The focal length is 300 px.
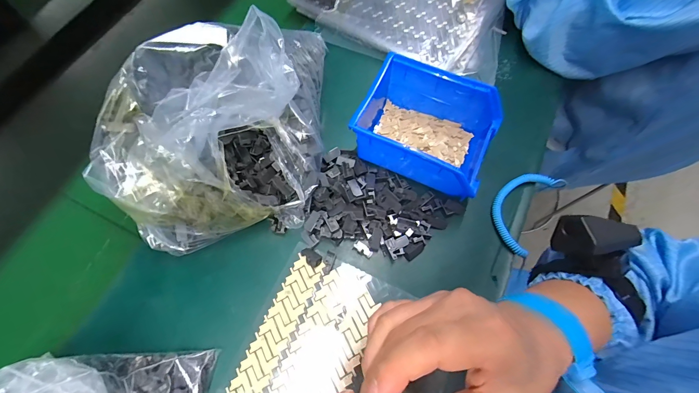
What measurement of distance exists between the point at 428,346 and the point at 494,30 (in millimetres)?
451

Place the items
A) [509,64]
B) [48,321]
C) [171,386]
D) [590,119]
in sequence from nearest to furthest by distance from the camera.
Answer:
[171,386] < [48,321] < [509,64] < [590,119]

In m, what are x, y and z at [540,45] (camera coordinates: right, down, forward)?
(0.247, -0.196, 0.392)

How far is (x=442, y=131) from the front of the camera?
35.8 centimetres

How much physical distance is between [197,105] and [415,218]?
222 mm

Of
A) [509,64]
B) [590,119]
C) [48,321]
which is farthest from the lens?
[590,119]

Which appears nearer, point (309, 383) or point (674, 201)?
point (309, 383)

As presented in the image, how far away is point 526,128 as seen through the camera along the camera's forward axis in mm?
374

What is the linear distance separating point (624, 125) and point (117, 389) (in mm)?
712

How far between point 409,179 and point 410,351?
0.753 ft

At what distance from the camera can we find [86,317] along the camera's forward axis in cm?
30.5

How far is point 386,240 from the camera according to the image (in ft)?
1.032

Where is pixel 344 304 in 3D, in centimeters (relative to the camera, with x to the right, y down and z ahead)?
(-0.5, 10.6, 29.7)

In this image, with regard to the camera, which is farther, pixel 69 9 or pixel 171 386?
pixel 69 9

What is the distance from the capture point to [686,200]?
43.25 inches

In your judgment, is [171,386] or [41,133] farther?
[41,133]

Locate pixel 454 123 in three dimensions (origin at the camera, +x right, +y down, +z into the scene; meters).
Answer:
(0.125, -0.087, 0.361)

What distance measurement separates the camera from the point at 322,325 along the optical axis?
289 millimetres

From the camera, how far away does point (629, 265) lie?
9.54 inches

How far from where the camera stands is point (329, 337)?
0.285 meters

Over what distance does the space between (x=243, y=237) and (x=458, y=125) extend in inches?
10.96

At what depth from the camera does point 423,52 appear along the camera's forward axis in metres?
0.397

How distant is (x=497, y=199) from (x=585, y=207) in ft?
3.583
